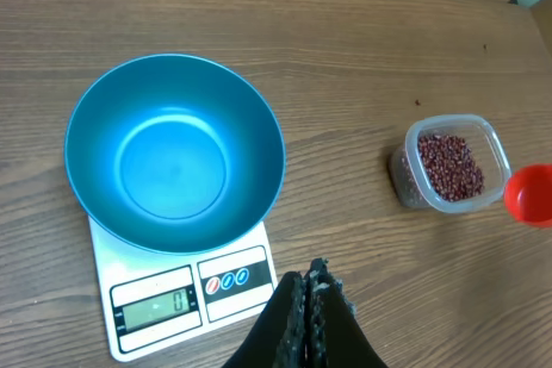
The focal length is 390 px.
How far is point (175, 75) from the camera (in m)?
0.339
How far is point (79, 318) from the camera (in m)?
0.319
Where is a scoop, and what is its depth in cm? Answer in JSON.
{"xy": [539, 195], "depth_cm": 40.6}
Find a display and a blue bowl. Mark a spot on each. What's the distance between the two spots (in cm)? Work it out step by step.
Display: at (165, 306), depth ~ 33.4 cm
Blue bowl: at (175, 151), depth ~ 36.3 cm
Gap across the image ~ 13.5 cm
Depth gap = 36.3 - 33.4 = 2.9 cm
Distance = sqrt(gap across the image**2 + depth gap**2) = sqrt(13.5**2 + 2.9**2) = 13.8 cm
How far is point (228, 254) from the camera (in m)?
0.370
